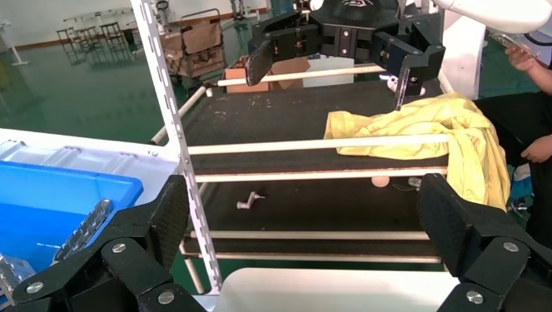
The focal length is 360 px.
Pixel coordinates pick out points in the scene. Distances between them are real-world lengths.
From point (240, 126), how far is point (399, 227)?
0.763 m

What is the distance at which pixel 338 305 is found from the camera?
0.714 m

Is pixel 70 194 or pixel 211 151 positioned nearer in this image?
pixel 70 194

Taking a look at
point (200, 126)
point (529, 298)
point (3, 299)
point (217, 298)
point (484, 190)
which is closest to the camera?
point (529, 298)

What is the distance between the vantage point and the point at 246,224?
1.525 m

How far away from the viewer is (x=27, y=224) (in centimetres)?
52.0

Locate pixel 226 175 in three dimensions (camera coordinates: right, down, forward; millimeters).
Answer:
(-167, 69, 1237)

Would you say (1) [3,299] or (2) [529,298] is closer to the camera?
(2) [529,298]

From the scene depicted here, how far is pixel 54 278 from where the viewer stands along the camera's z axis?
9.5cm

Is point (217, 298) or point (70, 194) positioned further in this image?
point (217, 298)

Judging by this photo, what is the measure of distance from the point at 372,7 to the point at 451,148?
88.3 cm

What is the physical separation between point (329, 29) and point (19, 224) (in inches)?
19.98

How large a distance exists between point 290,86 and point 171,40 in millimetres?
3563

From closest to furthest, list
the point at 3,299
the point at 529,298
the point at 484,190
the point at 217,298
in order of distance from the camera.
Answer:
the point at 529,298 → the point at 3,299 → the point at 217,298 → the point at 484,190

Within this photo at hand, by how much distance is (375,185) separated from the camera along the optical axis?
167.5 centimetres

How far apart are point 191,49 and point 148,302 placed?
5.224 metres

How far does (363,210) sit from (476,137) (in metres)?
0.607

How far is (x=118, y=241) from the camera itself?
0.109 m

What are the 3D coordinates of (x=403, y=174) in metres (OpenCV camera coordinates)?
(0.399, 0.058, 1.127)

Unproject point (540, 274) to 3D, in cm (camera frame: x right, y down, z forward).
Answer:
(7.6, 3.4, 10.0)

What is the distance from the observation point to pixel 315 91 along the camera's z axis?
1.686 metres

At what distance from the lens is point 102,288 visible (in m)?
0.100

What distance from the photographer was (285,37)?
1.022ft
